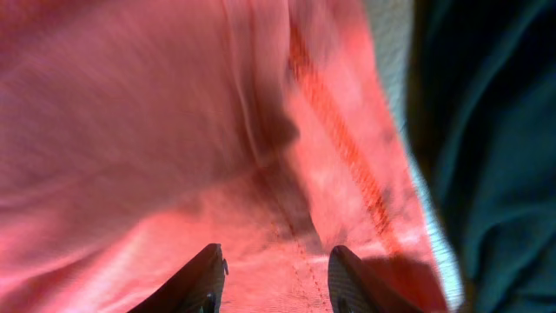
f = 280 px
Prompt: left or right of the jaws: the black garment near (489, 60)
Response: right

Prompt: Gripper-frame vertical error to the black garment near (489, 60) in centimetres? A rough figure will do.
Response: up 6

